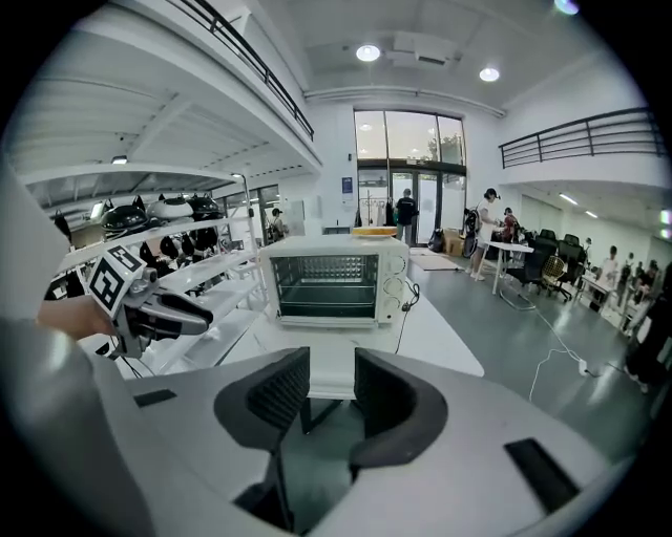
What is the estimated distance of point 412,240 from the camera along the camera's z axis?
14.953 ft

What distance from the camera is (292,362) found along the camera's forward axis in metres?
0.080

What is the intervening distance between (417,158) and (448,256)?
293.9 centimetres

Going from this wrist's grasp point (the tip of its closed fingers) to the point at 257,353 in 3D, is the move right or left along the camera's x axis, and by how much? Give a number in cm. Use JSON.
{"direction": "left", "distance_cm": 20.8}

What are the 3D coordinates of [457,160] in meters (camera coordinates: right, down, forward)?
(3.765, -3.367, 3.494)

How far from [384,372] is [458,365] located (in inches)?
16.44

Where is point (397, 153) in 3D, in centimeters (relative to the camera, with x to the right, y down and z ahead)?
(183.5, -338.3, 373.8)

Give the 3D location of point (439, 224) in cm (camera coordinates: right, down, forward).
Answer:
(325.7, -143.5, 423.3)

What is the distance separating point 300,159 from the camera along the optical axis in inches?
117.08

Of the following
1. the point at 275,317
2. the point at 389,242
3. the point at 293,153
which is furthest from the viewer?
the point at 293,153

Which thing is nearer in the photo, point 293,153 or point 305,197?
point 293,153

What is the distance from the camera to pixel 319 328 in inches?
19.65

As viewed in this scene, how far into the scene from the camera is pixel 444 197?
12.971 ft

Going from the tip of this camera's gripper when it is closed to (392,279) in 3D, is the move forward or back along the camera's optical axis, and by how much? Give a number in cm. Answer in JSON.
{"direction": "forward", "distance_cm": 31.8}

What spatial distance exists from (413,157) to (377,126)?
4.502 feet

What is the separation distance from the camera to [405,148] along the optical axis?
364.7cm

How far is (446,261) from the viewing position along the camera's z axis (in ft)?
10.867

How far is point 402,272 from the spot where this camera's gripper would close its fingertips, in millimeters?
369

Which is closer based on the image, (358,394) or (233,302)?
(358,394)

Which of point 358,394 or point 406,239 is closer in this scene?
point 358,394

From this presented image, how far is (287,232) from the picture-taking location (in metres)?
4.279

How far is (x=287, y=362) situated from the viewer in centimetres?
7.7

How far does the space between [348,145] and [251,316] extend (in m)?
4.626

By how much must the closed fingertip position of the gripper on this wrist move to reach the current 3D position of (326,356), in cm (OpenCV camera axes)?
(-1.2, 17.4, 28.8)

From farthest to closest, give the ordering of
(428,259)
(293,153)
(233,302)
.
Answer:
(428,259) → (293,153) → (233,302)

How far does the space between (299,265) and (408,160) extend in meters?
4.990

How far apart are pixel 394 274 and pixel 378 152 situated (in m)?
4.902
